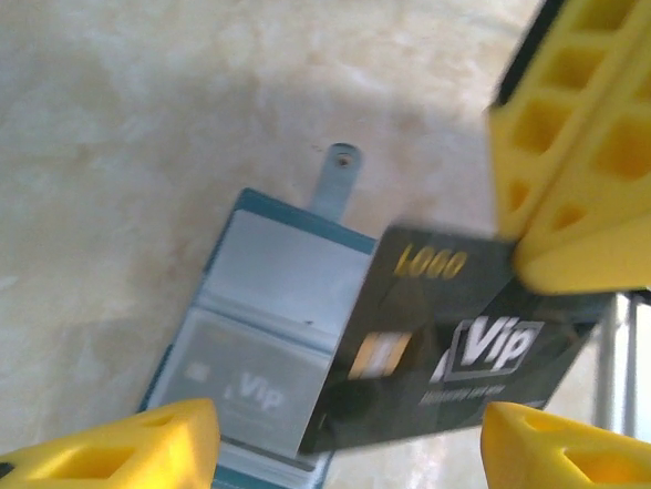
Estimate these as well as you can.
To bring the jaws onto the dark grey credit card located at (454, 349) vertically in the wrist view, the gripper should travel thirteen millimetres up.
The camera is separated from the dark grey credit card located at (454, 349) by ninety-five millimetres.
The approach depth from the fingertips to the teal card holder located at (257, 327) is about one hundred thirty-one millimetres.
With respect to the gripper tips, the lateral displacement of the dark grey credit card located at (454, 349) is twenty-three millimetres to the right.
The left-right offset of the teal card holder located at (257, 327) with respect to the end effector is fifty-one millimetres to the left.
